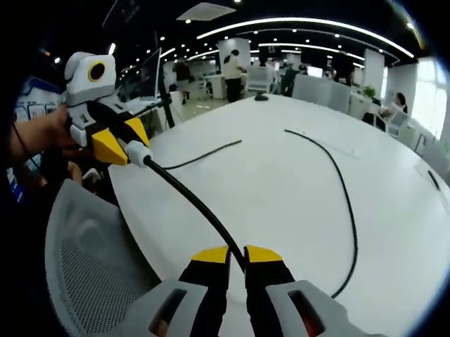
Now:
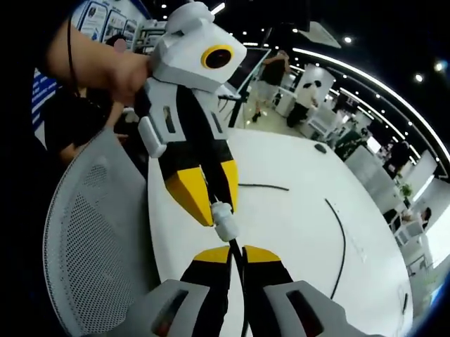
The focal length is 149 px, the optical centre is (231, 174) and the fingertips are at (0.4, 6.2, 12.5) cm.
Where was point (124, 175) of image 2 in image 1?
[96, 209]
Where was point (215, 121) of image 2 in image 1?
[117, 106]
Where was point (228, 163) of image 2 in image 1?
[131, 120]
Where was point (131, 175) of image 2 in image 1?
[103, 206]
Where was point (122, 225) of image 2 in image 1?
[113, 253]
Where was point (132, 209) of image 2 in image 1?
[116, 235]
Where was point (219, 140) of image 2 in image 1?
[121, 113]
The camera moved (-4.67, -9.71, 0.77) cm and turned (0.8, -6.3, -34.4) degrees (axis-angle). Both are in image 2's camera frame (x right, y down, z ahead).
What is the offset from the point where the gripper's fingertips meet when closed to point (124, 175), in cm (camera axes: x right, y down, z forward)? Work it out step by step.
Same point in image 1: (96, 209)
Lens distortion: too large to triangulate
Estimated depth ≈ 24.0 cm
Right of the camera ≈ -21.3 cm
Down from the camera ≈ 0.2 cm
Offset = (right, down, depth) - fingertips = (-21.3, 0.2, 24.0) - (0.4, 6.2, 12.5) = (-21.7, -6.0, 11.5) cm
Between the fingers? no
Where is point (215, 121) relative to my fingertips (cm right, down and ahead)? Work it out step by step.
Same point in image 1: (117, 106)
Lens distortion: too large to triangulate
Estimated depth ≈ 13.7 cm
Right of the camera ≈ -1.5 cm
Down from the camera ≈ -5.2 cm
Offset = (right, down, depth) - fingertips = (-1.5, -5.2, 13.7) - (0.4, 6.2, 12.5) = (-1.9, -11.4, 1.2) cm
Between the fingers? no
